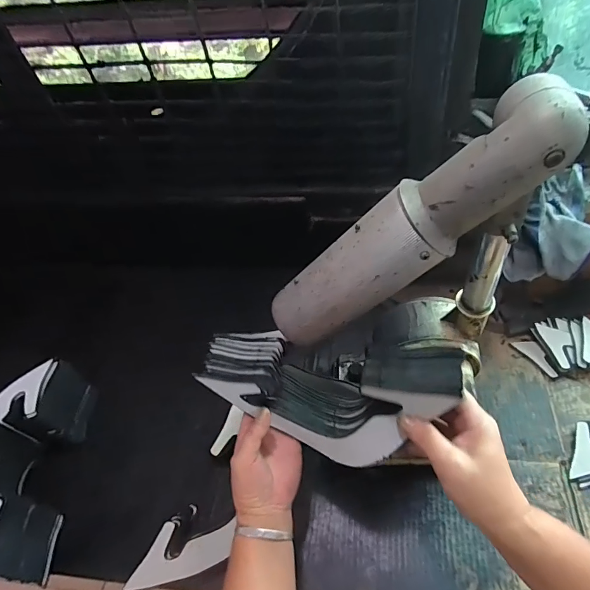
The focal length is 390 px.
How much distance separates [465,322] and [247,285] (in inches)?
15.73

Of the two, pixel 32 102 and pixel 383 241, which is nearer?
pixel 383 241

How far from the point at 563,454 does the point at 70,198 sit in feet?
2.81

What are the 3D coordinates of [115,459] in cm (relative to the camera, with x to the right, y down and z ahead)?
(-26.3, 24.9, 59.1)

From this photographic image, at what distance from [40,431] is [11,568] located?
0.583ft

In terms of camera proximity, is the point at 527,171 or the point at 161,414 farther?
the point at 161,414

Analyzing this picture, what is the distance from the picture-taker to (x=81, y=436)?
626 millimetres

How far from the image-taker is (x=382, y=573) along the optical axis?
45.3 centimetres

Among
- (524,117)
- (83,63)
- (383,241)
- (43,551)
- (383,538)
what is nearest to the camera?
(524,117)

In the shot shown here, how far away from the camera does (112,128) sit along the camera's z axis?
0.64 metres

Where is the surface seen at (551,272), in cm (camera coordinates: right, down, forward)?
(37.1, -3.1, 52.4)

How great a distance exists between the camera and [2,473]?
22.97 inches

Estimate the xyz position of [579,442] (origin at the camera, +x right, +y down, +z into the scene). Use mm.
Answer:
(403, 209, 489)

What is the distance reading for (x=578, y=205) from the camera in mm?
529

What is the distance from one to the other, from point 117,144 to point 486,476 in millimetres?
670

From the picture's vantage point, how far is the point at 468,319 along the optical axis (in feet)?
1.31

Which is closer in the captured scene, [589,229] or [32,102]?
[589,229]

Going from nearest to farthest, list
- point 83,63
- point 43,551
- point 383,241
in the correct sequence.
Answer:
point 383,241
point 43,551
point 83,63

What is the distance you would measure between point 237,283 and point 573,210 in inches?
21.12

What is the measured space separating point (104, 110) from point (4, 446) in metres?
0.51

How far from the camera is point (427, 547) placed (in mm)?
458

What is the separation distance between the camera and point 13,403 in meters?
0.57

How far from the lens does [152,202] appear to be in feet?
2.21
